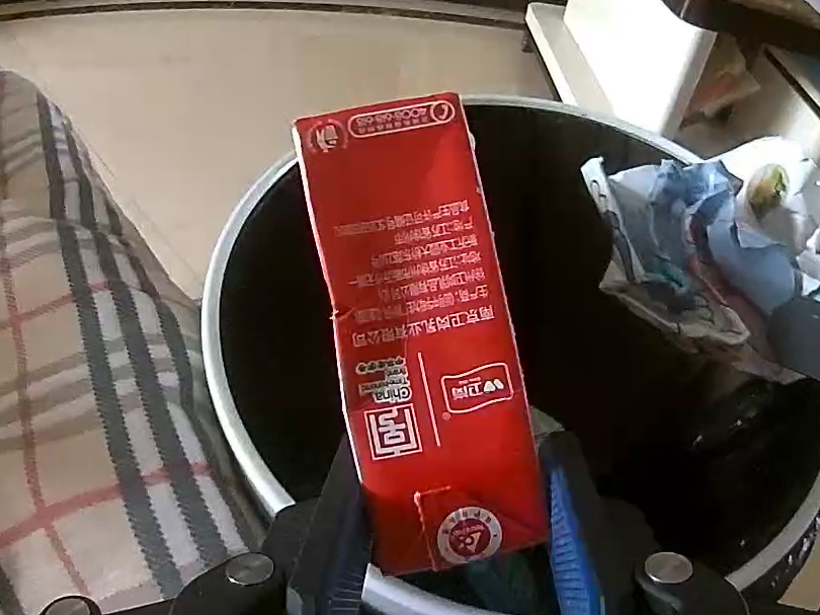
Input: Let me know whether the red carton exceeds 60mm in width.
(A) Yes
(B) No
Output: (B)
Input: How long is the red carton?
(A) 50mm
(B) 31mm
(C) 81mm
(D) 131mm
Output: (C)
Input: For this image, determine the depth of the red carton.
(A) 102mm
(B) 65mm
(C) 159mm
Output: (A)
